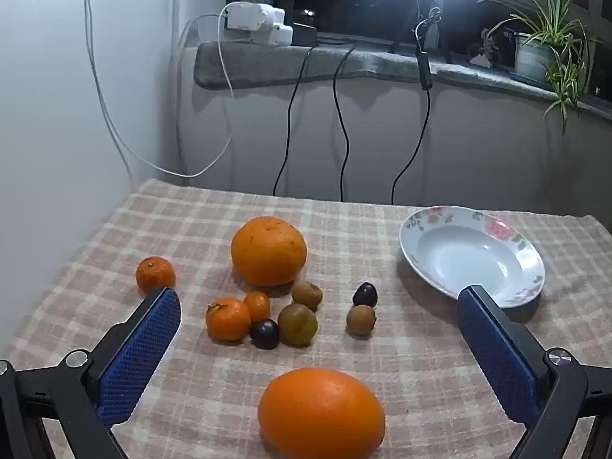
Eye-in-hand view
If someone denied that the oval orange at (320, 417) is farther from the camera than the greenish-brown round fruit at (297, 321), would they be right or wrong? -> right
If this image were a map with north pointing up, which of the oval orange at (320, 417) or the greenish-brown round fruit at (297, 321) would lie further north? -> the greenish-brown round fruit
